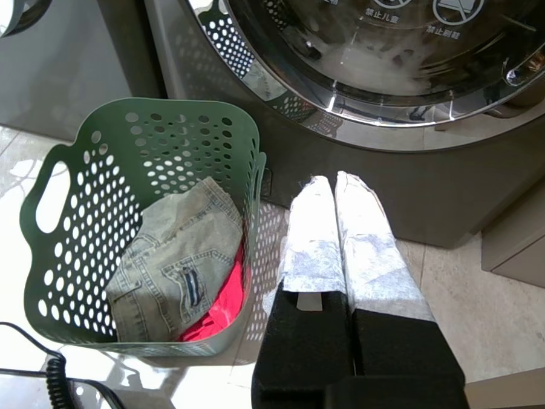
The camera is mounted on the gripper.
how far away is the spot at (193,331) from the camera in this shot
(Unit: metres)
0.696 m
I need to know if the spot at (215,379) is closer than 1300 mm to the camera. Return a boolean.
true
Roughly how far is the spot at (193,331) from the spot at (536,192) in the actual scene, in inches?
26.0 in
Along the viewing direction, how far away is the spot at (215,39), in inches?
21.6 in
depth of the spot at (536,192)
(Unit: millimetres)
680 mm
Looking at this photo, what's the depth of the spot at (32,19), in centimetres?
64.5 cm
